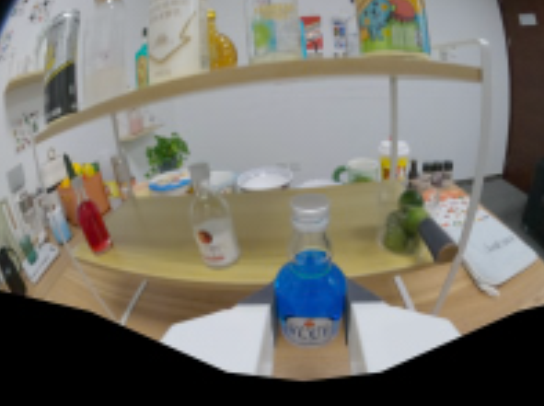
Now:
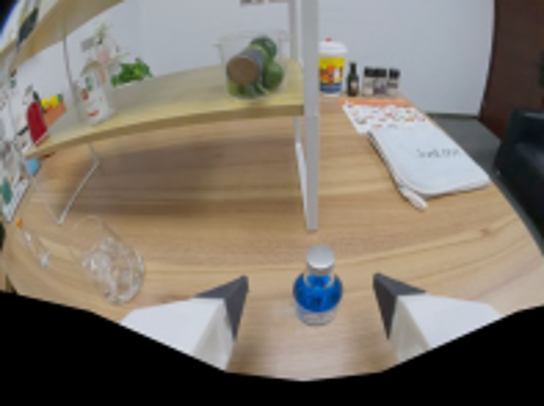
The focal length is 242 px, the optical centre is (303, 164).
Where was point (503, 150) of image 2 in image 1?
[530, 205]
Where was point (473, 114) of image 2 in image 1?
[498, 173]
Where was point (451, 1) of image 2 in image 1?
[470, 63]
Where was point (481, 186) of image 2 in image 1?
[532, 263]
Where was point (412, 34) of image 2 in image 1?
[438, 105]
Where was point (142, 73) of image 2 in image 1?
[180, 150]
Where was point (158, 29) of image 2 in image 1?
[192, 103]
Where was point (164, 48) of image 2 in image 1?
[198, 124]
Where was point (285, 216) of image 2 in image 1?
hidden
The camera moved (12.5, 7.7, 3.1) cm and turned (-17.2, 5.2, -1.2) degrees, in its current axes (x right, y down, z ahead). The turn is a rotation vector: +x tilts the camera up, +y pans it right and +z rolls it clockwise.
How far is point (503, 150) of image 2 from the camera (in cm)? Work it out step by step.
In image 1: (530, 205)
Lens distortion: too large to triangulate
Estimated depth ≈ 137.2 cm
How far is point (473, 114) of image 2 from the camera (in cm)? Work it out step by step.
In image 1: (498, 173)
Lens distortion: too large to triangulate
Estimated depth ≈ 237.2 cm
